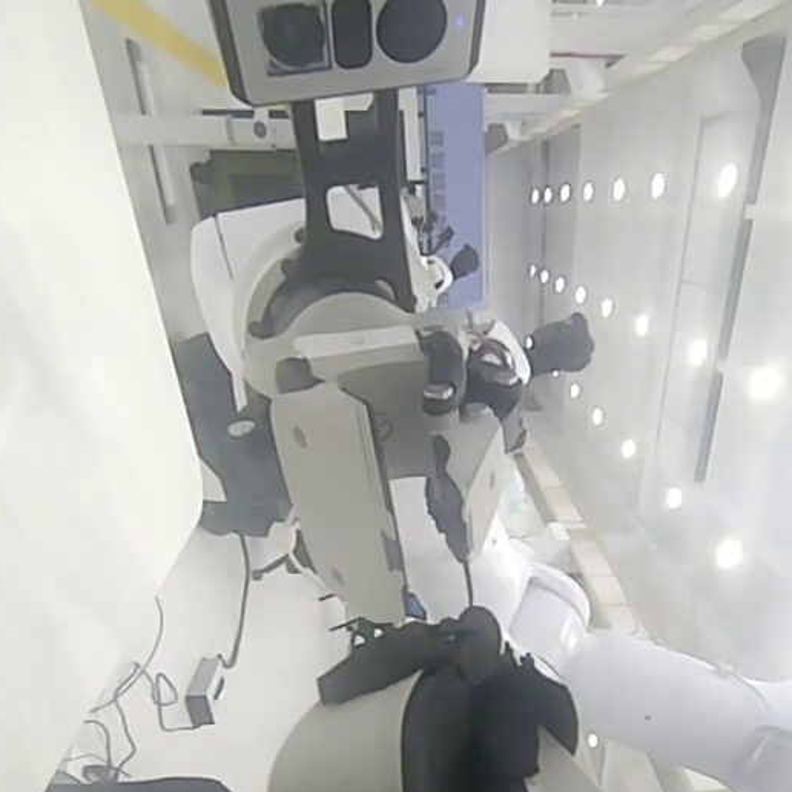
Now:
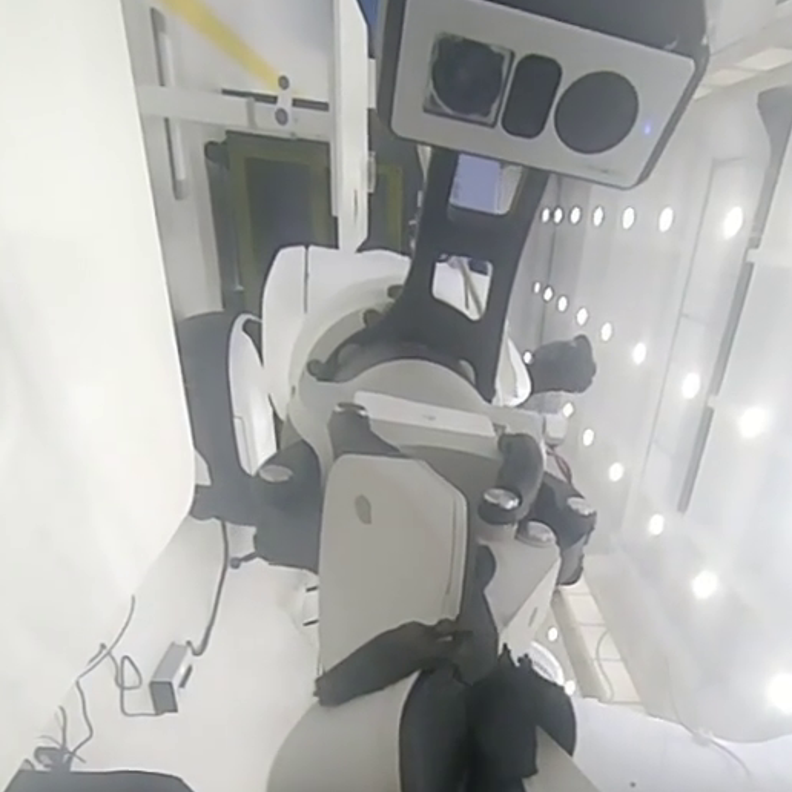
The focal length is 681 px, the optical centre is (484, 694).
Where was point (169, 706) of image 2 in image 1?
[205, 719]
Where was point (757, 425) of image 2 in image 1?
[770, 386]
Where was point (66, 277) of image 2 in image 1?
[60, 300]
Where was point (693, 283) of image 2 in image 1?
[690, 248]
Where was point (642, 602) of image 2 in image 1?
[665, 577]
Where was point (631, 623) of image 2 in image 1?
[656, 600]
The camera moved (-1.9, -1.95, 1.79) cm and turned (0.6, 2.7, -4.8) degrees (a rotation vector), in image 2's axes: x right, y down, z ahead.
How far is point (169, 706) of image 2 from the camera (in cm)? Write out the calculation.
Match in image 1: (205, 719)
Lens distortion: small
Corrected for the turn = (205, 719) rotated by (-0.6, -2.7, 4.8) degrees = (165, 701)
Parallax in y = 701 − 706 = -5 px, too small to triangulate
Depth by eye ≈ 220.6 cm
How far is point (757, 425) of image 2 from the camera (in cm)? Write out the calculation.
Match in image 1: (770, 386)
Lens distortion: small
Corrected for the turn = (770, 386) rotated by (-0.6, -2.7, 4.8) degrees = (756, 423)
Parallax in y = 423 − 425 = -2 px, too small to triangulate
Depth by eye ≈ 564.5 cm
